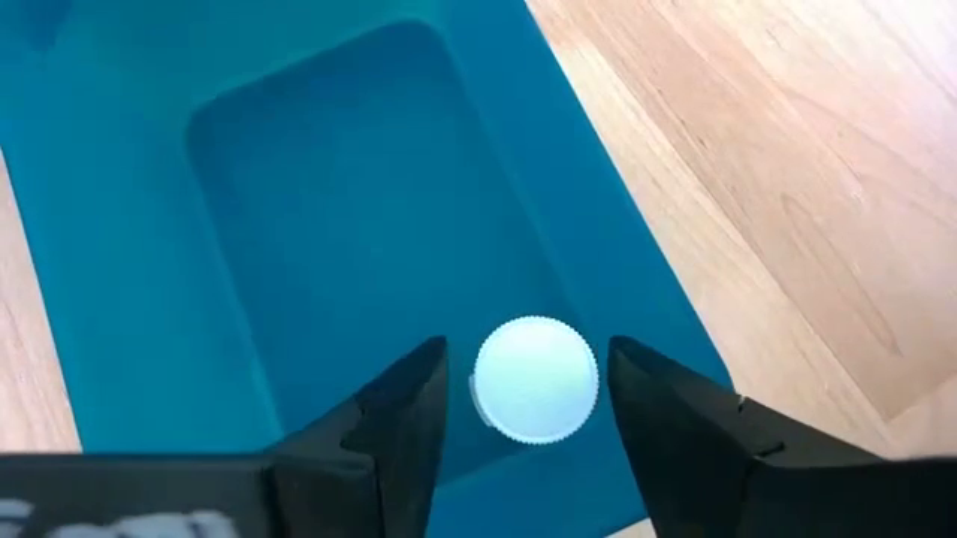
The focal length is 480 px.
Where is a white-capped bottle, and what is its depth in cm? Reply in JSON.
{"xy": [537, 378], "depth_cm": 9.9}
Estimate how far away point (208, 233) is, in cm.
17.2
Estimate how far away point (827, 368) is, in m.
0.158
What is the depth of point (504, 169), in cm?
17.4
